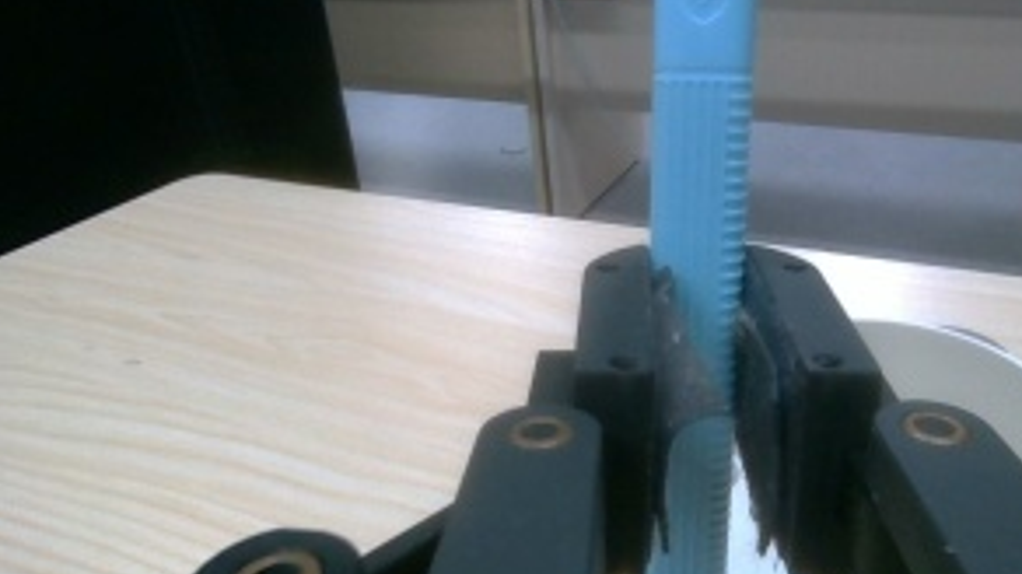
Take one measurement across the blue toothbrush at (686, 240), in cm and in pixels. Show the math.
True size ≈ 1.1 cm
Edge pixels: (651, 240), (738, 241)
Size in the image = sqrt((738 - 651)^2 + (241 - 240)^2) = 87 px
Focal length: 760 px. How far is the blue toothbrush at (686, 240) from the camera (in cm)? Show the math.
Distance from the camera = focal length * true size / size in the image = 760 * 1.1 / 87 = 9.6 cm
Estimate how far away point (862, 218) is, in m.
1.904
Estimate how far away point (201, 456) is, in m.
0.296
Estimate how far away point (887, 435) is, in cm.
6.9
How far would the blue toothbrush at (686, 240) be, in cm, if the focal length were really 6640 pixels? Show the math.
Distance from the camera = focal length * true size / size in the image = 6640 * 1.1 / 87 = 84.0 cm
